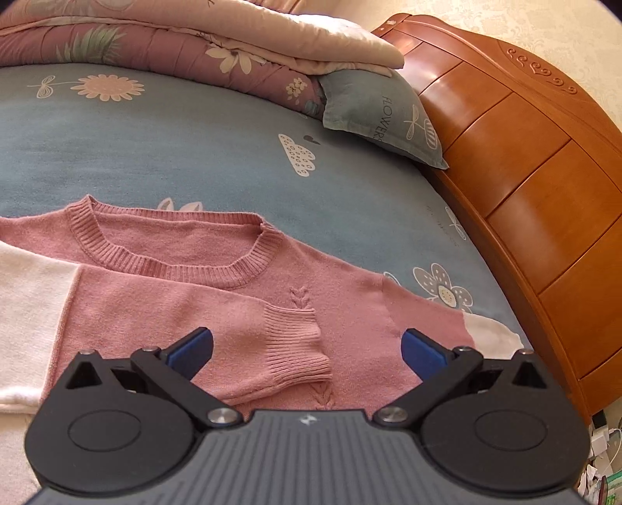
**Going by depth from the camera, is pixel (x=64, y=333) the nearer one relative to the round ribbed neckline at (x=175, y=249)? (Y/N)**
Y

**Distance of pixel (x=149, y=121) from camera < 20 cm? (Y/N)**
N

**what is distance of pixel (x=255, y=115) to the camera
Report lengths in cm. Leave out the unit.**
54.2

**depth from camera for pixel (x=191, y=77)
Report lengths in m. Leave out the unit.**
0.527

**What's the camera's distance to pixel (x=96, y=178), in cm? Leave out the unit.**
25.3

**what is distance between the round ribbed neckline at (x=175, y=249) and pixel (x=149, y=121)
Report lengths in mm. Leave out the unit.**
262

